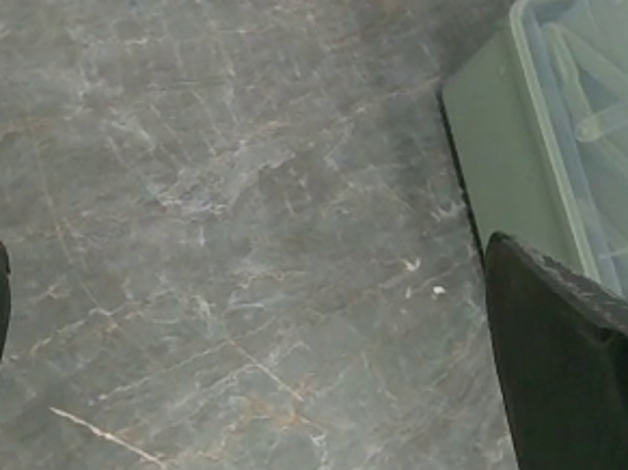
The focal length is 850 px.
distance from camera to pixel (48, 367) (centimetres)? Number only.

44.7

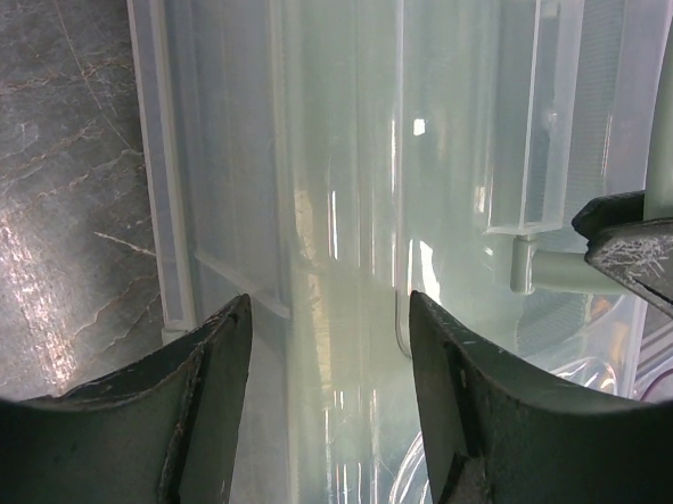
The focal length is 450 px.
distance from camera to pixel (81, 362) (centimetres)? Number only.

29.5

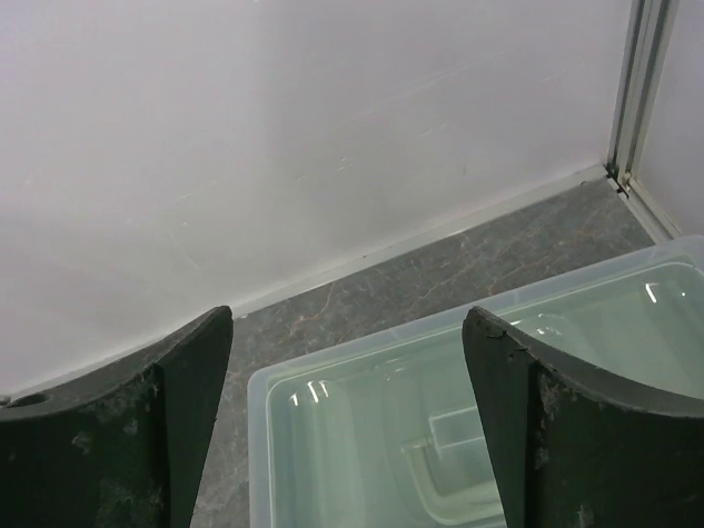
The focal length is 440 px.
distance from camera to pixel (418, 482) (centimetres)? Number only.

30.5

